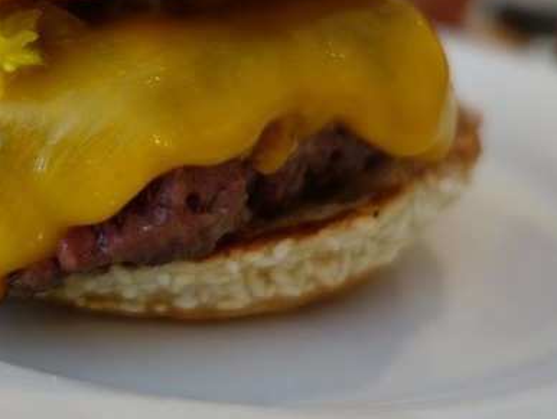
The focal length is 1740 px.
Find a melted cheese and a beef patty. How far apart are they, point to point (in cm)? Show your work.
Melted cheese: at (117, 126), depth ≈ 24.8 cm
Beef patty: at (217, 208), depth ≈ 25.7 cm
Offset in the image plane ≈ 2.0 cm
Depth offset = 25.7 − 24.8 = 0.9 cm
Distance = √(offset in the image plane² + depth offset²) = √(2.0² + 0.9²) = 2.2 cm
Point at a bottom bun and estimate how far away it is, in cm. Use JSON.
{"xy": [280, 257], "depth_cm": 26.3}
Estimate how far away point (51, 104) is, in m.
0.25
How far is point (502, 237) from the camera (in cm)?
30.5
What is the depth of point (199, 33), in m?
0.26
